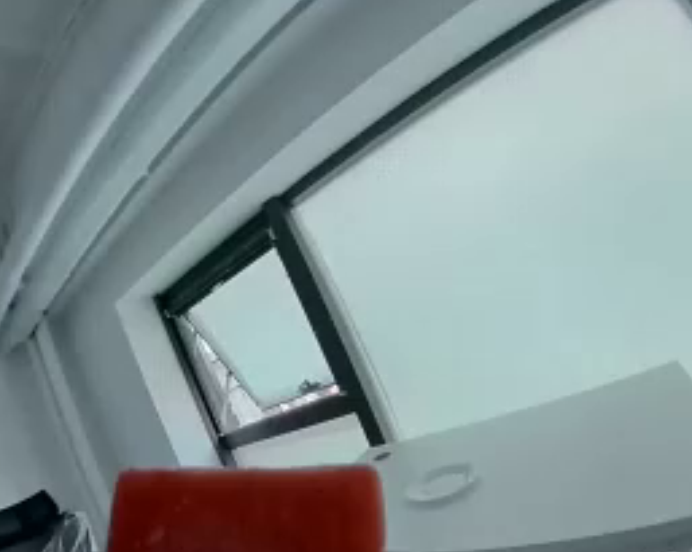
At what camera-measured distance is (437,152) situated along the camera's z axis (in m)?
1.459

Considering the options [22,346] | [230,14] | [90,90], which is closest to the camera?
[230,14]

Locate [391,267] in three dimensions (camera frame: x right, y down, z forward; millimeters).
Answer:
(171, -31, 1558)

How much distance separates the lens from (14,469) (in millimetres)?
1720

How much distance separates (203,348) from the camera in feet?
6.954

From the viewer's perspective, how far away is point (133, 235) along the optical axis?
1.715 metres

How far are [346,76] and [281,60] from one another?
0.237 meters

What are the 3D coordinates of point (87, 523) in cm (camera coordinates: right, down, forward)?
(-101.4, 99.7, 121.5)

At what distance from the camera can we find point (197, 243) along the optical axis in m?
1.709

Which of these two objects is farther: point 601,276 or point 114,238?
point 114,238

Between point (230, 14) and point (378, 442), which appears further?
point (378, 442)

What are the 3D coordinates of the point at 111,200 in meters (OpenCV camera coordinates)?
(-0.858, -0.314, 1.365)

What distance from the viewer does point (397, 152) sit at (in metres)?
1.520

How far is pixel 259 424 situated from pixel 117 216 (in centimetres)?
118.9

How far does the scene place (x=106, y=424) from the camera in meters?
2.009

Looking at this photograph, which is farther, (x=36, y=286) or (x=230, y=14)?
(x=36, y=286)

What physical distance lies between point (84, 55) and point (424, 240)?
167.7cm

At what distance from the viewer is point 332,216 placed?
165.7cm

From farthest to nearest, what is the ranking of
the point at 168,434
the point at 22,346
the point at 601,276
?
the point at 22,346
the point at 168,434
the point at 601,276

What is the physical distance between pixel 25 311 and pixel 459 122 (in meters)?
2.208

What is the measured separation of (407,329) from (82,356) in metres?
1.899

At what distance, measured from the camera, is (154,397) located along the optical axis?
1.762 meters

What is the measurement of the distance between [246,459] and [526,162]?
1831 millimetres
